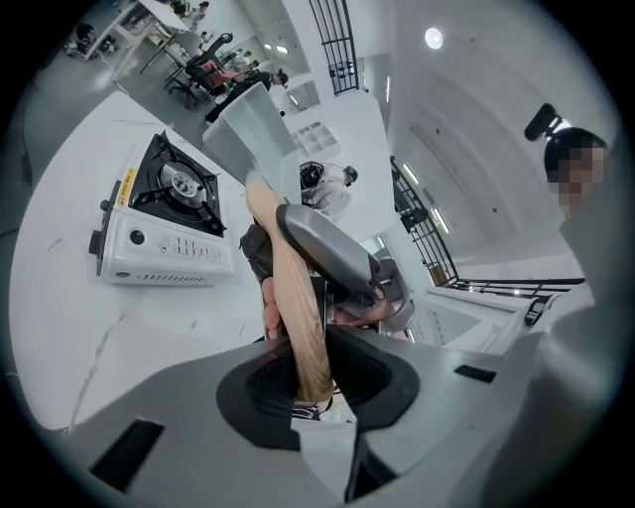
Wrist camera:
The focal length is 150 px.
> In the actual world, the spot at column 376, row 180 is how far from the handle seen at column 298, row 307? A rough figure will do.
I'd say 3.3 m.
> In the actual world, the spot at column 408, row 227 is how far from the spot at column 422, row 241? A rough figure will do.
I'd say 0.6 m.
> In the actual world, the spot at column 281, row 227 is how far from the spot at column 388, row 200? A rough figure will do.
I'd say 3.2 m.
> In the actual world, the spot at column 278, row 325 is how far from the spot at column 226, row 260? A rough figure will do.
I'd say 0.3 m.
> How far into the scene is the spot at column 422, row 241, counting from the camera? A rough figure will do.
I'd say 4.0 m.
